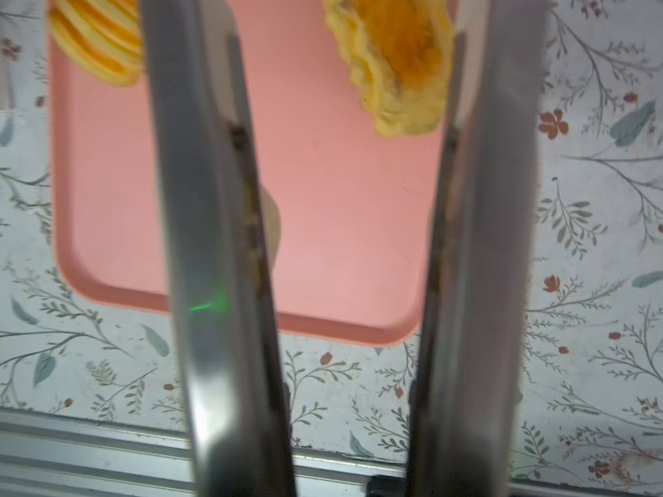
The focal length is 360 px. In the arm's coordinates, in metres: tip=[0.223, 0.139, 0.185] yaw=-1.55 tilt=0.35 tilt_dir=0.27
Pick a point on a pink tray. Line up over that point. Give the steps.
Pink tray: pixel (348, 183)
Going straight down, the gripper lands at: (367, 241)
Gap right in the picture: about -0.013 m
Gap up in the picture: about 0.038 m
Picture right, in the arm's axes = (cos(yaw), sin(yaw)) = (cos(-1.55), sin(-1.55)) = (0.021, -1.000)
Picture up, in the arm's axes = (-sin(yaw), cos(yaw)) = (1.000, 0.021)
Move = gap right * picture right + gap up * picture up = -0.013 * (0.021, -1.000) + 0.038 * (1.000, 0.021) = (0.038, 0.014) m
New position = tip + move = (0.223, 0.139) + (0.038, 0.014) = (0.261, 0.153) m
Length of the move = sqrt(0.038^2 + 0.014^2) = 0.040 m
Lined up before moving (within 0.02 m)? 0.040 >= 0.02, so no
